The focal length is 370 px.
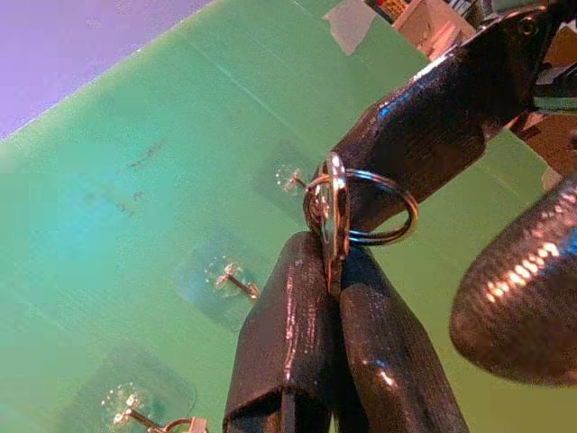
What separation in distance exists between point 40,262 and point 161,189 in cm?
8.2

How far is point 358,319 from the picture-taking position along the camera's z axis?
0.204 feet

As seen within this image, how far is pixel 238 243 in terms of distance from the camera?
255 mm

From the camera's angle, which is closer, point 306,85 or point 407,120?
point 407,120

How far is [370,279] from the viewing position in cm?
7.0

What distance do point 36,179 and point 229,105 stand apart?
14.4cm

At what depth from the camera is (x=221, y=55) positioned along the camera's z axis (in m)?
0.311

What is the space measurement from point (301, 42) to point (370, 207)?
0.311 metres

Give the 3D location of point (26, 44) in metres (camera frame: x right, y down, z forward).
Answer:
(-0.186, -0.121, 0.257)

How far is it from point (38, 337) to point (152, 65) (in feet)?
0.675

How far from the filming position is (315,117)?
32.2 centimetres

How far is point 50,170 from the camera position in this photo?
23.0 cm

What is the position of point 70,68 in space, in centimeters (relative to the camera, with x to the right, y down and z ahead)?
(-15.8, -10.7, 26.2)

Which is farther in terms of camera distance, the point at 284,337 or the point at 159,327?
the point at 159,327

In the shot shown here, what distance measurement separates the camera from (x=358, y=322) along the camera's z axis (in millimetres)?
62

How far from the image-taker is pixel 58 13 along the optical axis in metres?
0.276

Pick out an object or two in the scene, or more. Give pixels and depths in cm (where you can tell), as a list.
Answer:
- silver key (335, 210): 6.7 cm
- split ring (371, 207)

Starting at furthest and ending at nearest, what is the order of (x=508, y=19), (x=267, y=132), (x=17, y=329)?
1. (x=267, y=132)
2. (x=17, y=329)
3. (x=508, y=19)
